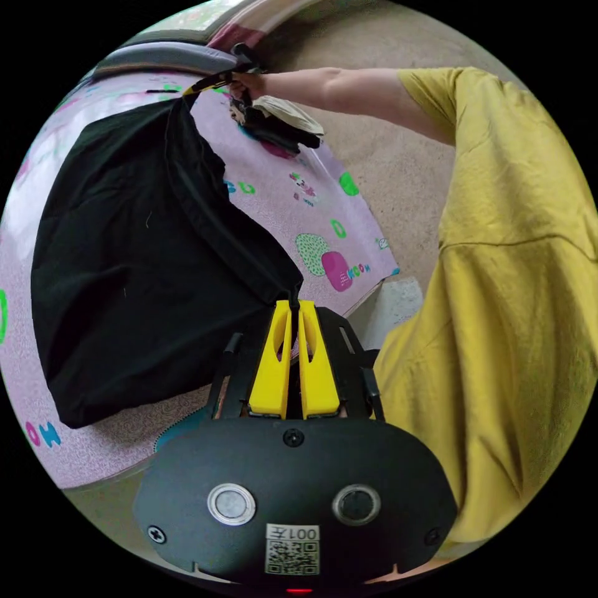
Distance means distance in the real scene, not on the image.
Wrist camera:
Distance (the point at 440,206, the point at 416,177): 158 millimeters
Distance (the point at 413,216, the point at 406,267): 232 millimeters
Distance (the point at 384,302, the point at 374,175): 612 millimeters
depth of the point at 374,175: 632 millimeters
